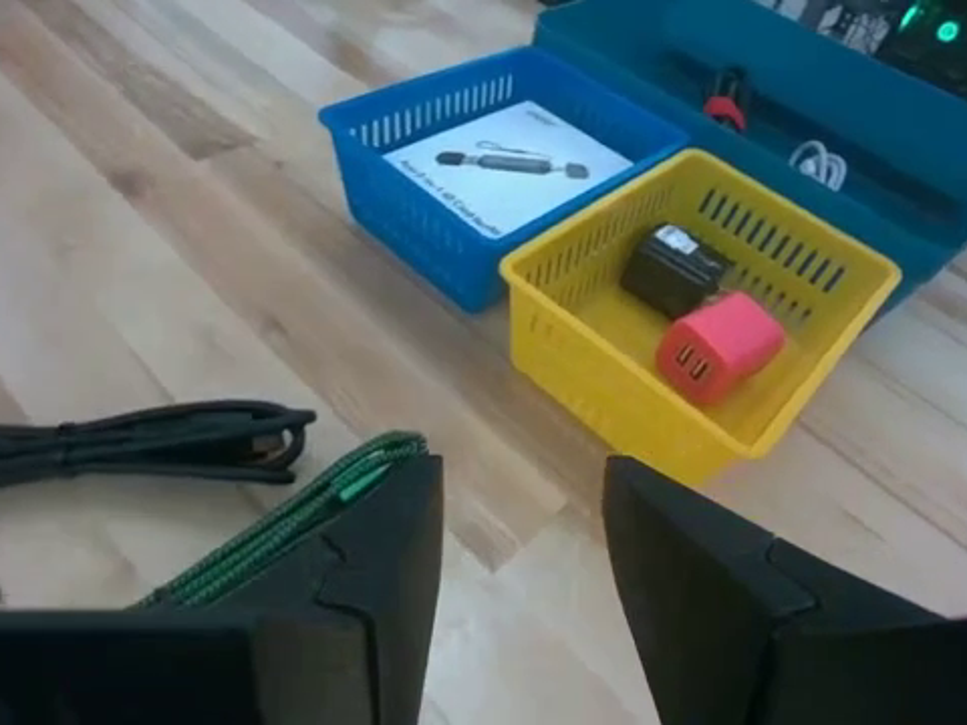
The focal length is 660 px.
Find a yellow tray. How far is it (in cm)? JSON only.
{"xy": [820, 280], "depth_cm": 30.7}
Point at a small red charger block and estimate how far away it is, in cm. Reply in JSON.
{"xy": [724, 341], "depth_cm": 27.6}
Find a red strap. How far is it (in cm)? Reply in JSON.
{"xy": [728, 103], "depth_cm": 43.4}
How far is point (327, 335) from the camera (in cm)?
28.9
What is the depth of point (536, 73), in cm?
37.4
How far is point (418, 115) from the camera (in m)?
0.336
